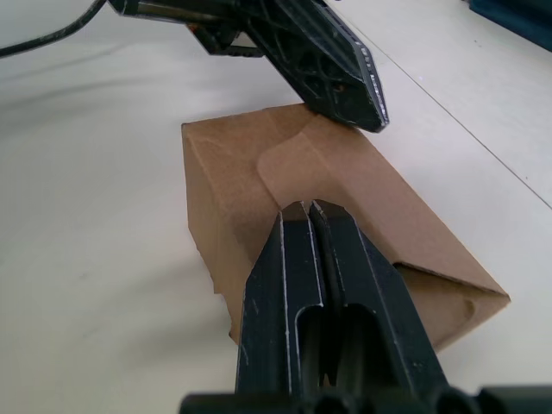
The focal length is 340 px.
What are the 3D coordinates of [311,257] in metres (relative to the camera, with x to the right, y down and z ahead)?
(0.007, 0.011, 0.069)

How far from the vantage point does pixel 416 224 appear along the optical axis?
0.10 meters

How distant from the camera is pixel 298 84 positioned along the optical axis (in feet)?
0.44

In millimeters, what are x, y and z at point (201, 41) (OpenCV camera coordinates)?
(-32, -70, 144)

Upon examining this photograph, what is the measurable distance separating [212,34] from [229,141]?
0.174 feet

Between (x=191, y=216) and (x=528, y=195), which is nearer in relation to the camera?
(x=191, y=216)

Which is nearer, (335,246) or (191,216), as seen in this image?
(335,246)

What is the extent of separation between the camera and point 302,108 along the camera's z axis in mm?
134

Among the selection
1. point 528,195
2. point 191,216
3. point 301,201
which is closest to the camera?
point 301,201

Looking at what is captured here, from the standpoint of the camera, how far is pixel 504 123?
0.30 meters

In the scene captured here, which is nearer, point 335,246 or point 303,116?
point 335,246

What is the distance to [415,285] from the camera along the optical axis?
0.09 meters

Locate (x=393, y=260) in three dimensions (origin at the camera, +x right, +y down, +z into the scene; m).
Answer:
(0.032, 0.016, 0.093)

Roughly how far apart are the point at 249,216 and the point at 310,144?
0.118 feet

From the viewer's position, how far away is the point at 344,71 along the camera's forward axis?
4.64 inches

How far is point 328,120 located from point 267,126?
0.02 meters

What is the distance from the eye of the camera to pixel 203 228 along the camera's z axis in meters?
0.14

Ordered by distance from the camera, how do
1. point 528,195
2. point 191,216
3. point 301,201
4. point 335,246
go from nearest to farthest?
1. point 335,246
2. point 301,201
3. point 191,216
4. point 528,195

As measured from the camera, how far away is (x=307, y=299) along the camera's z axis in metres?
0.06

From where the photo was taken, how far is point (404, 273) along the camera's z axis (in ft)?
0.31

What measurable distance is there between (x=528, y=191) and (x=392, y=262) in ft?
0.73

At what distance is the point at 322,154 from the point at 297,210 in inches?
1.19

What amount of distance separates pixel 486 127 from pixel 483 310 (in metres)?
0.26
